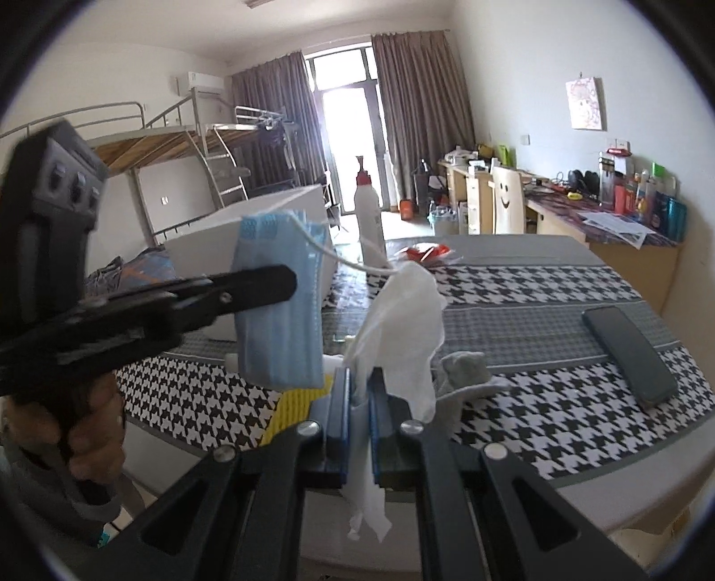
Of pixel (x=244, y=398) and pixel (x=271, y=326), which one is farther from the camera?
Pixel (x=244, y=398).

At what distance from the camera does pixel (x=147, y=429) appear, in centimeters? Round it.
22 centimeters.

Distance of pixel (x=323, y=402) from the lens, in centimeters? Round it.
9 centimeters.

what depth is pixel (x=433, y=111) at
(Unit: centimeters) Round it.
286 centimeters.

how far is it pixel (x=244, y=398) to pixel (x=147, y=429)
(Unit: centimeters) Round it.
13 centimeters.

I'd like to know which is nearer the camera: pixel (x=391, y=158) or pixel (x=569, y=228).
Pixel (x=569, y=228).

Find the real distance, not the image one, between pixel (x=391, y=158) and pixel (x=271, y=326). (Unit: centimeters) Round it.
380 centimeters.

